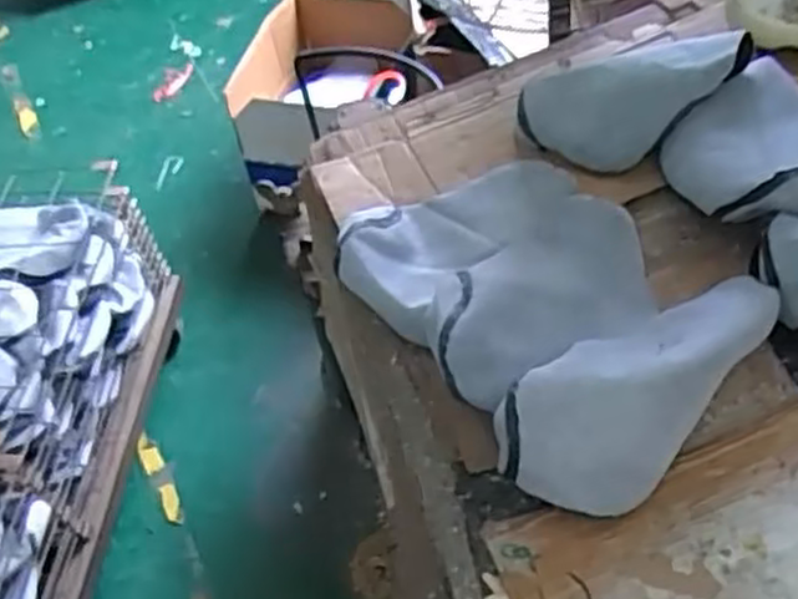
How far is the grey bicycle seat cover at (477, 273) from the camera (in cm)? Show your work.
Edge pixels: (395, 333), (613, 203)
True size ~ 25.9 cm
Size in the image = sqrt((613 - 395)**2 + (333 - 203)**2) = 254 px
Focal length ~ 890 px
Distance = focal length * true size / size in the image = 890 * 25.9 / 254 = 90.8 cm
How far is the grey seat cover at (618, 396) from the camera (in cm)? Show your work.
Edge pixels: (746, 276), (570, 511)
True size ~ 25.9 cm
Size in the image = sqrt((746 - 570)**2 + (511 - 276)**2) = 294 px
Distance = focal length * true size / size in the image = 890 * 25.9 / 294 = 78.4 cm
